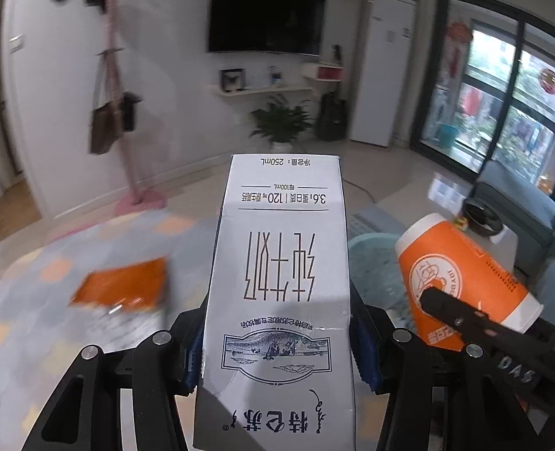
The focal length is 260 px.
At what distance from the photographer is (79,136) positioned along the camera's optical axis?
1.145 m

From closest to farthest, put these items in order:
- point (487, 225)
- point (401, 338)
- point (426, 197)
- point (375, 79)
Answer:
point (401, 338) < point (487, 225) < point (426, 197) < point (375, 79)

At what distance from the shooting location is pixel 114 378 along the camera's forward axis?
0.193 ft

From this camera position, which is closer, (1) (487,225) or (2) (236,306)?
(2) (236,306)

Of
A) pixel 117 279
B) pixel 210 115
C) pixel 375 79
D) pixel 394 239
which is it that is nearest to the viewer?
pixel 117 279

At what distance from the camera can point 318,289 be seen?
93mm

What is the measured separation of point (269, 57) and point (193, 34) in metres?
0.664

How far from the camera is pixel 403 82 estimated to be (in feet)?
6.763

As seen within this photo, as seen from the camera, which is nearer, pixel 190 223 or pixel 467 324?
pixel 467 324

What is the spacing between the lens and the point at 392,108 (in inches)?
89.05

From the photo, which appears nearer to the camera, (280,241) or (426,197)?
(280,241)

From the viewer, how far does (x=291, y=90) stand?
190.5 cm

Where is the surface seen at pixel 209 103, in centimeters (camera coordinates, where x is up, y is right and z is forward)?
(87.4, -49.0, 165.4)

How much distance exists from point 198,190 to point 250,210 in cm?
170.2

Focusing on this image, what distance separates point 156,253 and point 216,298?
0.242 metres

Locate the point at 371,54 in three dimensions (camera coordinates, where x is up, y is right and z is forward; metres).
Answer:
(1.627, 0.887, 1.946)

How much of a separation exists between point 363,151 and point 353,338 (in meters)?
2.633

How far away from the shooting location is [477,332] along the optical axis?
0.102 metres

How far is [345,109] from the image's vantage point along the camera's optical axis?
246.6 centimetres

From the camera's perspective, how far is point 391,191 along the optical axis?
190.6 cm

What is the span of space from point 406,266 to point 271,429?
16.1 cm

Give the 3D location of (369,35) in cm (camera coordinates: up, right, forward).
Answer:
(178.8, 85.2, 182.0)

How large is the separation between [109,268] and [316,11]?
2300 mm
